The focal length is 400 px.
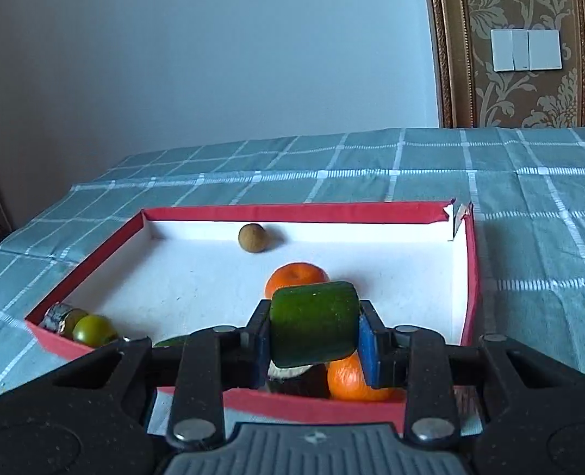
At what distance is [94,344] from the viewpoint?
9.93 inches

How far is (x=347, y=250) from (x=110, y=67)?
0.802m

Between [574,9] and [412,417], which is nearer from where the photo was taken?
[412,417]

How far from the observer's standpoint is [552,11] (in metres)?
0.630

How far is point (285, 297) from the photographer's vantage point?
0.437 feet

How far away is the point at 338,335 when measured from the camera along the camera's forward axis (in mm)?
127

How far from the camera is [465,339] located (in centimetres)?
19.0

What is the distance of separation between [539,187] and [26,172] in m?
1.180

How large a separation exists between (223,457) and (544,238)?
33.1 centimetres

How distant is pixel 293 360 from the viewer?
0.420ft

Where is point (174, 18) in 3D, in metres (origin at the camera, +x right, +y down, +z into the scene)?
(-0.266, -0.475, 0.772)

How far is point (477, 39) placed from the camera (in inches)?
26.83

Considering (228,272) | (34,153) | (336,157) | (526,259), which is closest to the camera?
(526,259)

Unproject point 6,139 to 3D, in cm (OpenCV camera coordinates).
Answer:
(-81.1, -26.0, 91.4)

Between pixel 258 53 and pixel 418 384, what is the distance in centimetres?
84.4

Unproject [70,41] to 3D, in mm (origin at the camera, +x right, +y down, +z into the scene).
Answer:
(-551, -467, 801)

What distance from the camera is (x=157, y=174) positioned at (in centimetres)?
63.6

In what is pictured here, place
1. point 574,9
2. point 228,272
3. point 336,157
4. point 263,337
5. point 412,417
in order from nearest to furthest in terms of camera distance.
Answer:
1. point 412,417
2. point 263,337
3. point 228,272
4. point 336,157
5. point 574,9

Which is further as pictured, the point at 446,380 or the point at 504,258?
the point at 504,258

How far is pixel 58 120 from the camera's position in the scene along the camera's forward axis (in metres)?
0.897

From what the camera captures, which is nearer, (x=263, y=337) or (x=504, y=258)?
(x=263, y=337)

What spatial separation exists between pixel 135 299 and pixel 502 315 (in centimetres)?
28.6

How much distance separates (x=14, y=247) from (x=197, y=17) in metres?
0.596
